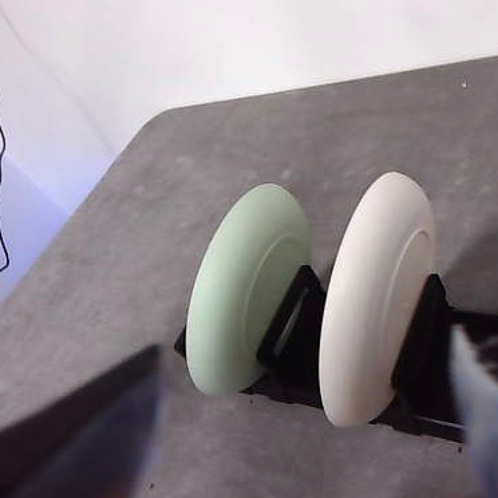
how far ahead of the gripper tips is the green plate at pixel (259,246) along its axis
Give it in centimeters.
Approximately 34.2 cm
Side of the green plate at pixel (259,246) with respect to the end effector: left or right?
Left
